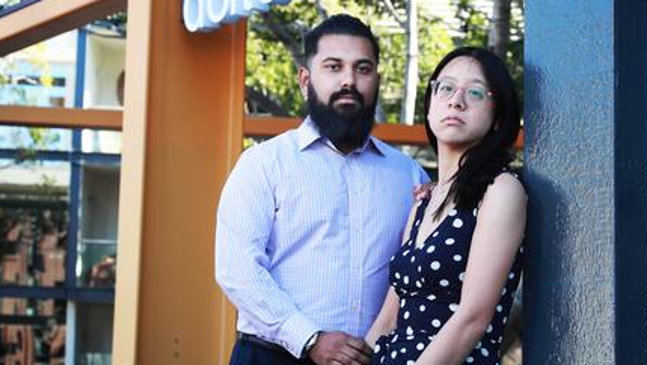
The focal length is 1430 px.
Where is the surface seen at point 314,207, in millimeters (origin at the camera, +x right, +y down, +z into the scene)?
(-27, 74, 4250)

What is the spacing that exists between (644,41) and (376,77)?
5.01 ft

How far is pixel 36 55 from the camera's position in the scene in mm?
21415

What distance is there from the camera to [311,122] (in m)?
4.35

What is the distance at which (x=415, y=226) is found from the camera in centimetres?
350

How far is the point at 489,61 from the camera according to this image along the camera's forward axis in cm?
327

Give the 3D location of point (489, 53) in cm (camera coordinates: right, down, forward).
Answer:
(39, -30, 331)

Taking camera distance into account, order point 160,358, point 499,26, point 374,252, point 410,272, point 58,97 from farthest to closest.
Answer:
1. point 58,97
2. point 499,26
3. point 160,358
4. point 374,252
5. point 410,272

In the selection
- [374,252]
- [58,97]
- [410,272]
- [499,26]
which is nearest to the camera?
[410,272]

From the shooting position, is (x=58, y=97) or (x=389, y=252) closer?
(x=389, y=252)

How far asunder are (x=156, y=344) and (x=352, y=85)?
244cm

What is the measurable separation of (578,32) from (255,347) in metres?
1.66

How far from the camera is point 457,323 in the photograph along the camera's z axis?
10.2 ft

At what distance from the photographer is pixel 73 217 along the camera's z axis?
23603mm

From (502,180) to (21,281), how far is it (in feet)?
72.5

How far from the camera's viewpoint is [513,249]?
3054 millimetres

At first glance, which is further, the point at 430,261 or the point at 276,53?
the point at 276,53

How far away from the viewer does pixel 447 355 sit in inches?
123

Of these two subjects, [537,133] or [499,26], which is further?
[499,26]

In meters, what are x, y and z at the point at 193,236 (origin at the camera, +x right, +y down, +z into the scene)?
(-0.58, 0.24, 6.40)

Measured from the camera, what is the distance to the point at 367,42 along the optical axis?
419cm

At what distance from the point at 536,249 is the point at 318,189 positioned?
4.47 feet

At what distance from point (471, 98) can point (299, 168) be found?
112 cm
